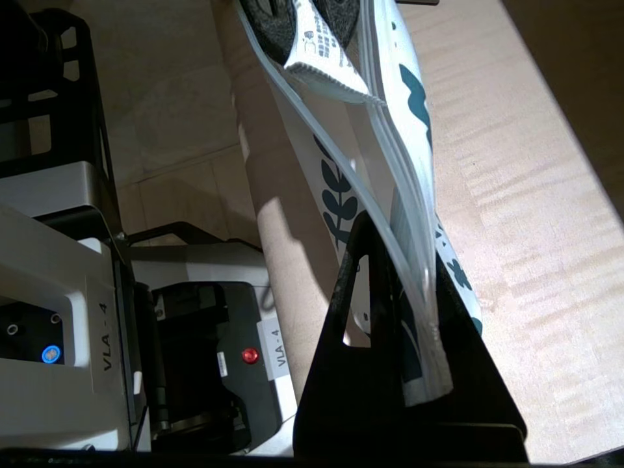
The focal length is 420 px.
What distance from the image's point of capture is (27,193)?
17.25 inches

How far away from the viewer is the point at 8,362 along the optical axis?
0.27 metres

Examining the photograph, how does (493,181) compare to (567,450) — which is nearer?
(567,450)

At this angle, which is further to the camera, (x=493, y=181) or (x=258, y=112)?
(x=258, y=112)

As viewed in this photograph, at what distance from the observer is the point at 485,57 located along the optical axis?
0.28 metres

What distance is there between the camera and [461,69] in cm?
27.9

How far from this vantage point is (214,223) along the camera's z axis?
43.75 inches

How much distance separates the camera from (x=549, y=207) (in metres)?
0.24

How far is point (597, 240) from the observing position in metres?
0.23

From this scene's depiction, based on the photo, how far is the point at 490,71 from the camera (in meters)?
0.28

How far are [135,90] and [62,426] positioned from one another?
47.92 inches

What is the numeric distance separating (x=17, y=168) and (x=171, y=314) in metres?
0.43

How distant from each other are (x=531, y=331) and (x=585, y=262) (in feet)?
0.17

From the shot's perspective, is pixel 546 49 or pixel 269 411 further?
pixel 269 411

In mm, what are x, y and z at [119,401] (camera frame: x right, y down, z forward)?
(-164, 144, 377)

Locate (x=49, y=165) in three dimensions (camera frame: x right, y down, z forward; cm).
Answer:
(-26.7, -7.0, 45.4)

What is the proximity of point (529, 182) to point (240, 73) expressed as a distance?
0.685 ft
